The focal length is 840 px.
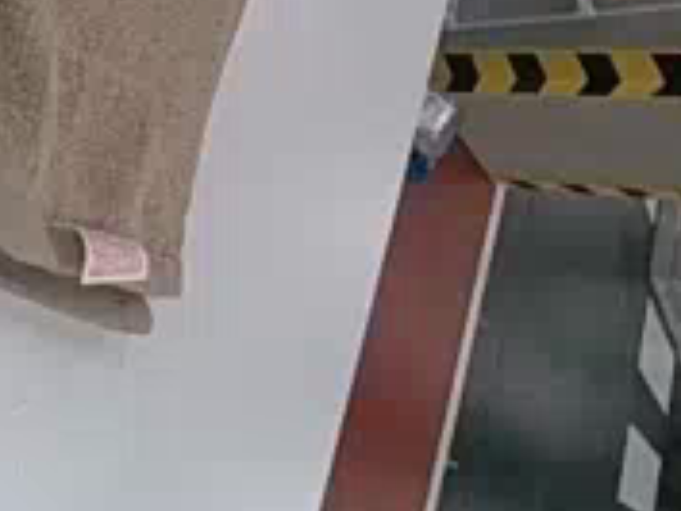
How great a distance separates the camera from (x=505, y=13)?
2.37m

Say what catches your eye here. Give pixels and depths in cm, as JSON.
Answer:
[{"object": "towel", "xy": [78, 13], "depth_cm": 25.4}]

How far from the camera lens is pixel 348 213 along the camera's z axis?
451 millimetres

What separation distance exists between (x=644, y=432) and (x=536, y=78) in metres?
5.36

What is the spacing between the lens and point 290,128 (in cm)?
39.3

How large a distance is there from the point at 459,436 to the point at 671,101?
1.49 metres

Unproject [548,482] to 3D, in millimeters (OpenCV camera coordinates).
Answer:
(1027, 1128, 4398)

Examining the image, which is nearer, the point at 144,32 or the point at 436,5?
the point at 144,32

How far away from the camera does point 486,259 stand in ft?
10.67

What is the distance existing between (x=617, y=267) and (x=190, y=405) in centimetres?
544.7

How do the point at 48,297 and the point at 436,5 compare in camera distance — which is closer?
the point at 48,297

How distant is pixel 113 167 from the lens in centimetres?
27.3

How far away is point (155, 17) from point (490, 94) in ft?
7.20

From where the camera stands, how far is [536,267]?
3839 mm

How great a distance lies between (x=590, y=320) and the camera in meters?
4.95

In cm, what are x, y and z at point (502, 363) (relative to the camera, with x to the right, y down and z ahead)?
(65.3, 43.5, 355.1)

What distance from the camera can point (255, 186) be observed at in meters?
0.37

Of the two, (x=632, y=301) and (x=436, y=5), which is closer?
(x=436, y=5)
